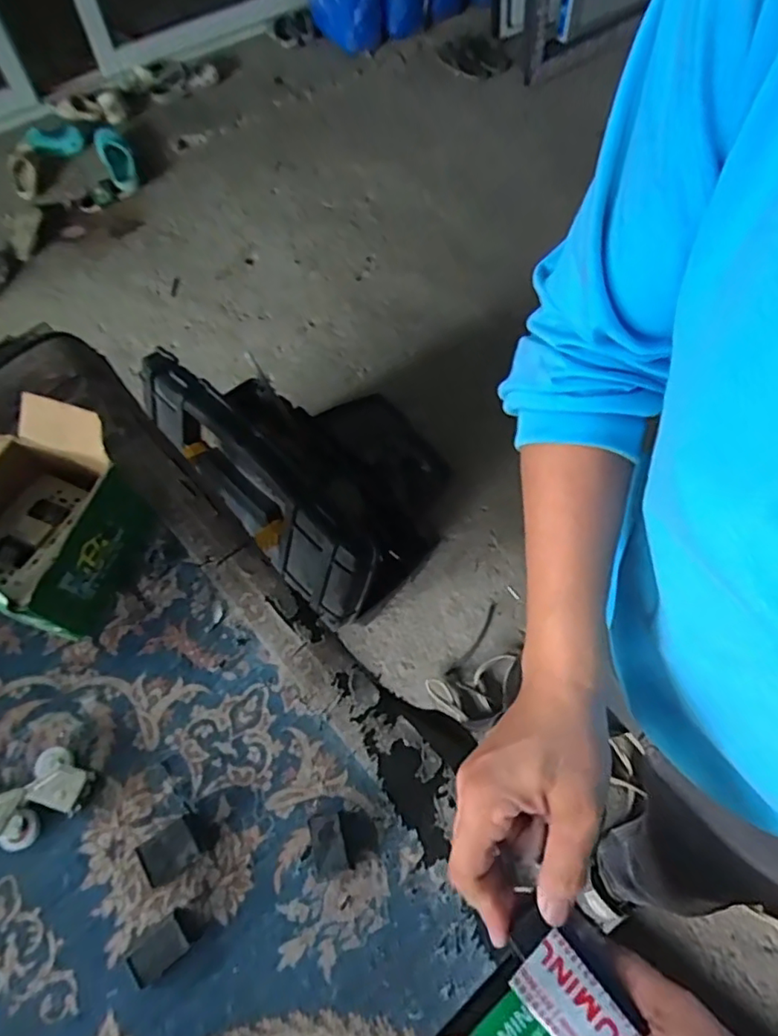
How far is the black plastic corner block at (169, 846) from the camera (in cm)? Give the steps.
Opposite edges: (141, 866), (200, 823)
Real span: about 5.6 cm
Apparent span = sqrt((200 - 141)^2 + (866 - 823)^2) = 73 px
Focal length: about 590 px
Distance = focal length * real span / apparent span = 590 * 5.6 / 73 = 45.3 cm
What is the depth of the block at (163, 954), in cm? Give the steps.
Opposite edges: (131, 974), (191, 920)
Real span: about 5.8 cm
Apparent span = sqrt((191 - 131)^2 + (974 - 920)^2) = 81 px
Distance = focal length * real span / apparent span = 590 * 5.8 / 81 = 42.2 cm
